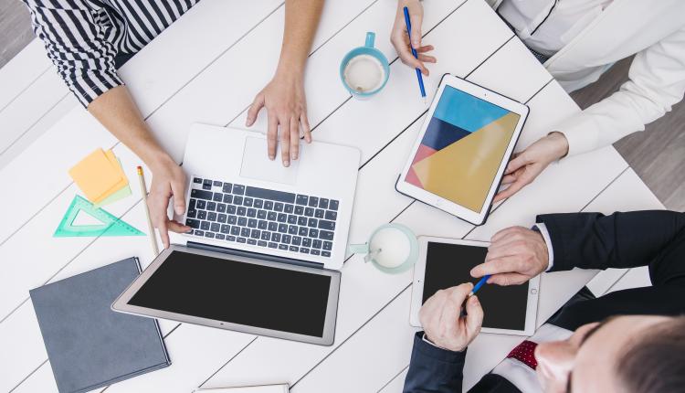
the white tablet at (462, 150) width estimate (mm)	168
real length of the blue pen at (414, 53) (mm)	172
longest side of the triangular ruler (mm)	155
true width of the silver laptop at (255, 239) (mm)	370
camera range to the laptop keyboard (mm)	896
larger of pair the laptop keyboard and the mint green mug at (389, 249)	laptop keyboard
